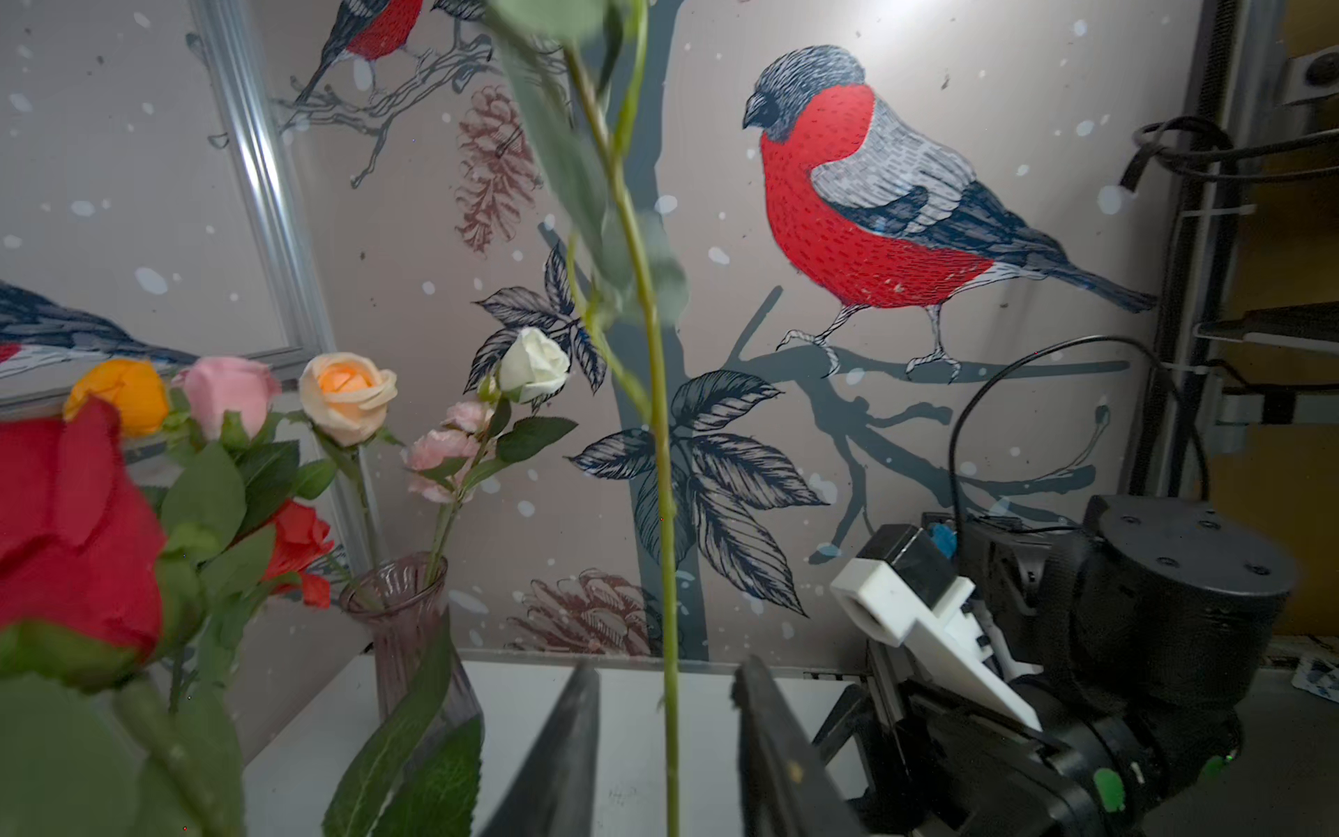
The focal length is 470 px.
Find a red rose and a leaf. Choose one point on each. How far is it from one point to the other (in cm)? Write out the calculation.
Red rose: pixel (300, 530), depth ≈ 33.1 cm
Leaf: pixel (722, 393), depth ≈ 56.2 cm
Gap in the image plane ≈ 33.9 cm
Depth gap = 56.2 - 33.1 = 23.1 cm
Straight-line distance = √(gap in the image plane² + depth gap²) = √(33.9² + 23.1²) = 41.0 cm
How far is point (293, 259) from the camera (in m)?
0.608
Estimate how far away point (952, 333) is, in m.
0.512
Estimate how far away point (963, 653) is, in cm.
20.5
